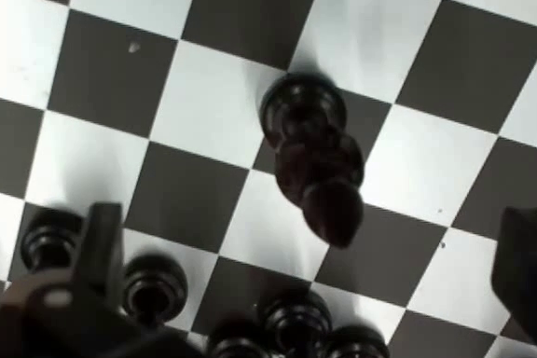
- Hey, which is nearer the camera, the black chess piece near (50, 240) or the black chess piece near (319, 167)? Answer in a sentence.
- The black chess piece near (319, 167) is closest.
